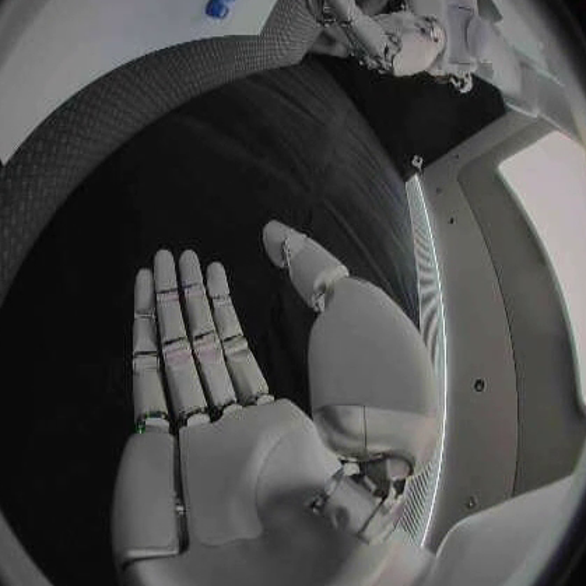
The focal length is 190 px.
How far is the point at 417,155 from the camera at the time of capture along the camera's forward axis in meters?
2.337

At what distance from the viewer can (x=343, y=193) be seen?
1197 mm

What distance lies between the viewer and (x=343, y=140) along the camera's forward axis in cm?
147.0

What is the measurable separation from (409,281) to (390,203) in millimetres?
730

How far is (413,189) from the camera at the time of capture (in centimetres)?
252.7

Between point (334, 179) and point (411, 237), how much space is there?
1579 millimetres

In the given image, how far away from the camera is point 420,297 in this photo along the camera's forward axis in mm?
1694

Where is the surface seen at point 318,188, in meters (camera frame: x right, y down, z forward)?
(0.153, -0.487, 1.028)

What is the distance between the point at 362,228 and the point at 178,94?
1.275m

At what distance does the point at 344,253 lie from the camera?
103.4 cm

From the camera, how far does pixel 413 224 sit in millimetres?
2234

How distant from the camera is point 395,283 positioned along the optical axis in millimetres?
1406

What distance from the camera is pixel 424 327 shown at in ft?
4.896

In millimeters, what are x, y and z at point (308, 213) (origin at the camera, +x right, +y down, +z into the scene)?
(81, -322, 918)

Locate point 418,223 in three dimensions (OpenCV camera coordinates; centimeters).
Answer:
(169.6, -73.6, 215.3)
